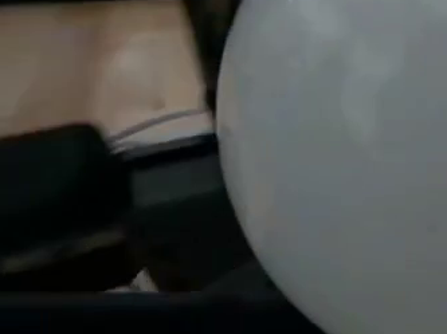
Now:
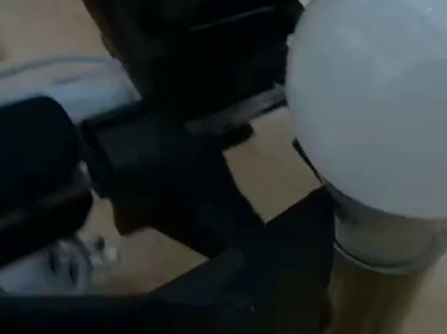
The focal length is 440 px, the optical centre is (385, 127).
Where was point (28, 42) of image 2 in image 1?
[184, 96]
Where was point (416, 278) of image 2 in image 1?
moved
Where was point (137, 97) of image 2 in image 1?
moved
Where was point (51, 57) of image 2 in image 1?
[198, 109]
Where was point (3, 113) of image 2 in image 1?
moved
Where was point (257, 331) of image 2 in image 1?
on the gripper
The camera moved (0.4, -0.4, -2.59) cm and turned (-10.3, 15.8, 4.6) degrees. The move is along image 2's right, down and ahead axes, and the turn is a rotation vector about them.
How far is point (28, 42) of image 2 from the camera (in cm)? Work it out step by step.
Match in image 1: (184, 96)
Lens distortion: too large to triangulate
Depth by eye: about 28.2 cm
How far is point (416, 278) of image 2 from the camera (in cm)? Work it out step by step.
Match in image 1: it moved, so can't triangulate
Depth by eye: about 13.6 cm
